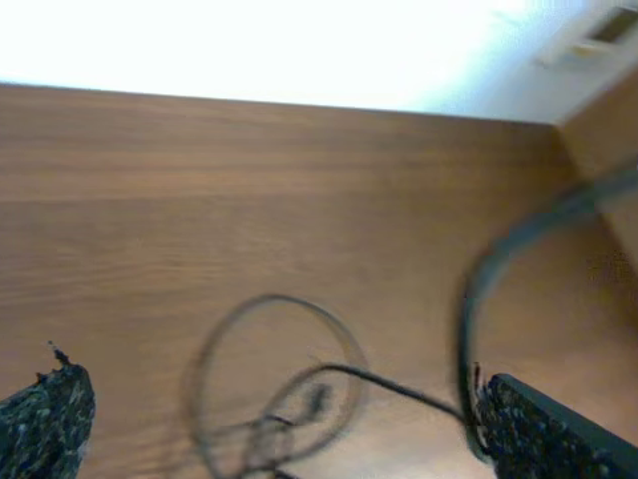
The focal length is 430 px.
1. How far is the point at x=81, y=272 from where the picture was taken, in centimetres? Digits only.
39.6
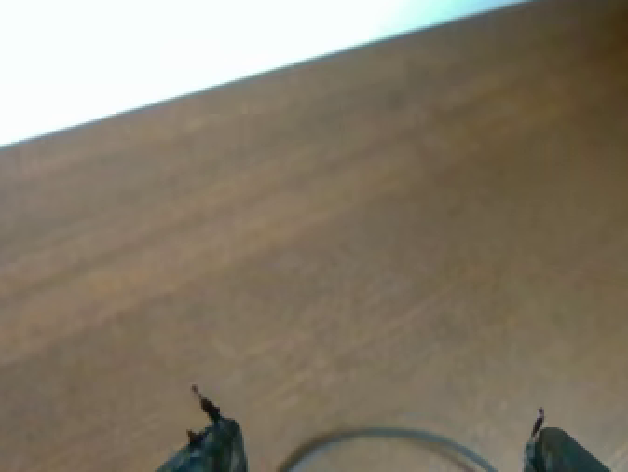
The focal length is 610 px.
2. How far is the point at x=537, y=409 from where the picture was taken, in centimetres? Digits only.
38.7
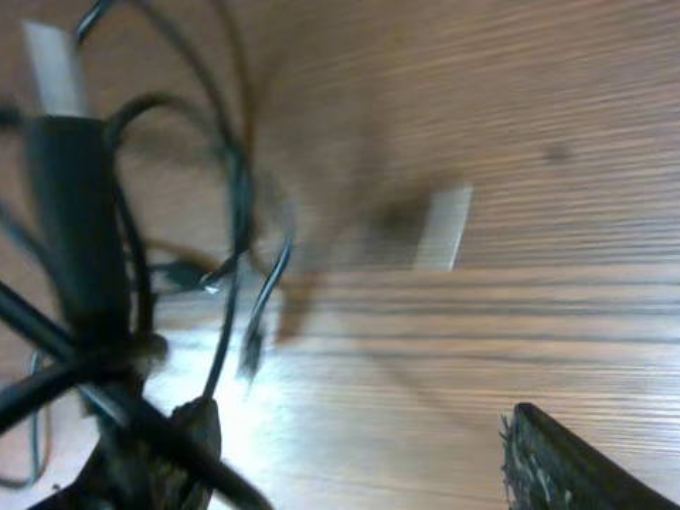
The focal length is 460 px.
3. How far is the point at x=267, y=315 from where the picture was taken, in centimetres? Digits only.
19.6
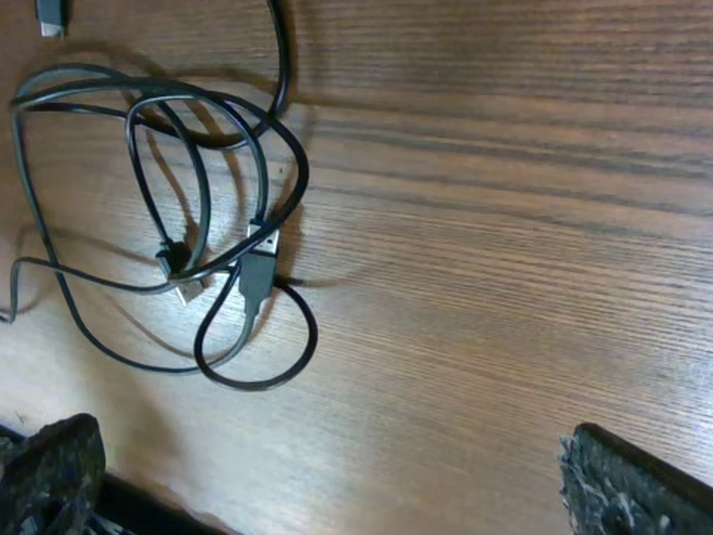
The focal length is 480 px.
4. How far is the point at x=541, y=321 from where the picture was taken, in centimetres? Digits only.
16.7
